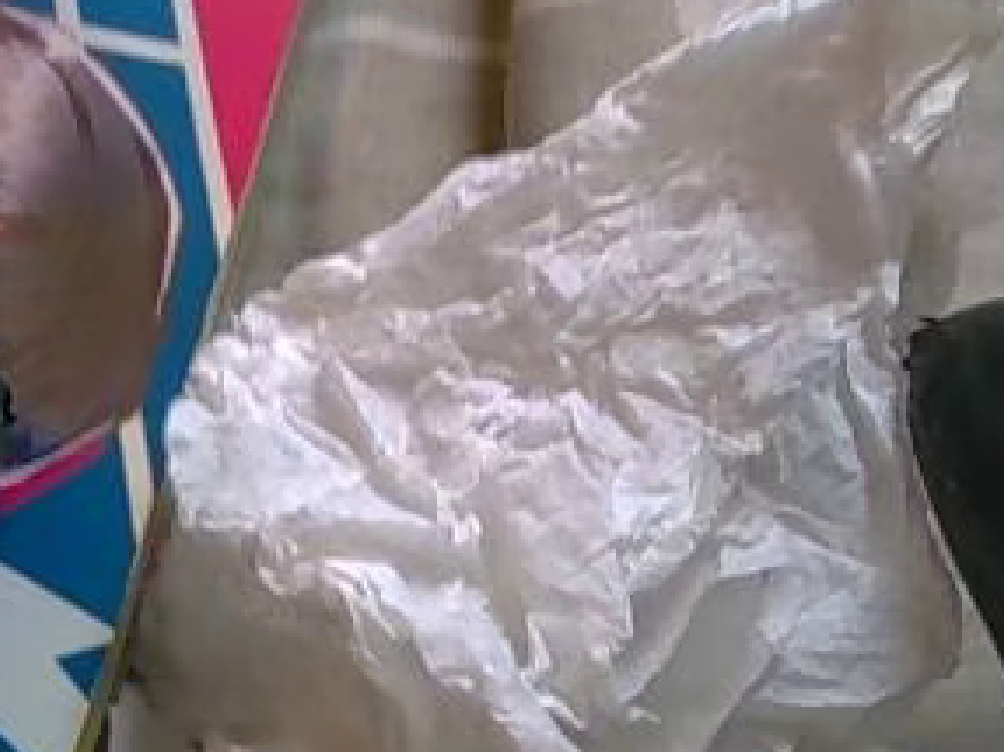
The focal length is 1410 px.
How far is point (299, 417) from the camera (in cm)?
10.1
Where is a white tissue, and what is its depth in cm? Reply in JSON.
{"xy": [550, 547], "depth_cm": 9.1}
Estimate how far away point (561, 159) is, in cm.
10.7
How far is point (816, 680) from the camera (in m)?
0.097
